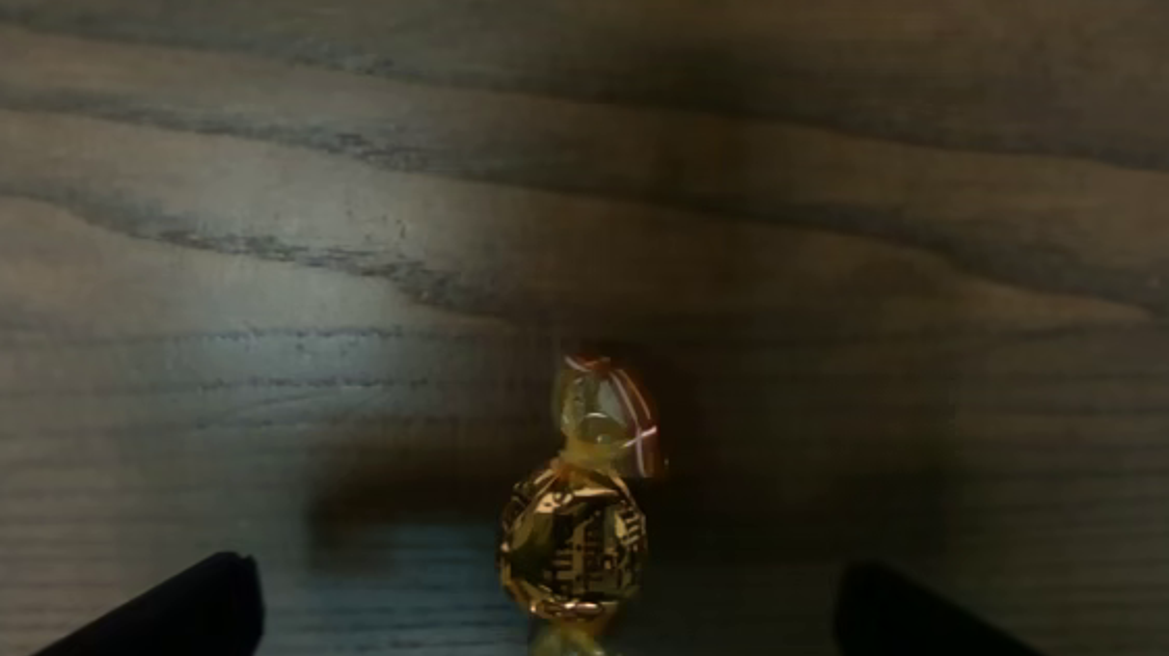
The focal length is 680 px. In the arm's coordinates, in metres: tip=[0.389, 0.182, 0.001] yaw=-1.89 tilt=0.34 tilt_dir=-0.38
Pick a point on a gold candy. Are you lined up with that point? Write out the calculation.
Gold candy: at (578, 532)
Spot straight below the gripper: (558, 559)
Error right in the image ≈ 0.003 m
Error up in the image ≈ 0.004 m
Image right, in the arm's axes = (cos(yaw), sin(yaw)) = (cos(-1.89), sin(-1.89)) = (-0.314, -0.949)
Image up, in the arm's axes = (-sin(yaw), cos(yaw)) = (0.949, -0.314)
Move = error right × image right + error up × image up = 0.003 × (-0.314, -0.949) + 0.004 × (0.949, -0.314) = (0.003, -0.004) m
Goal = tip + move = (0.389, 0.182) + (0.003, -0.004) = (0.392, 0.178) m
Length of the move = √(0.003² + (-0.004)²) = 0.005 m
Lined up (within 0.02 m)? 0.005 < 0.02, so yes
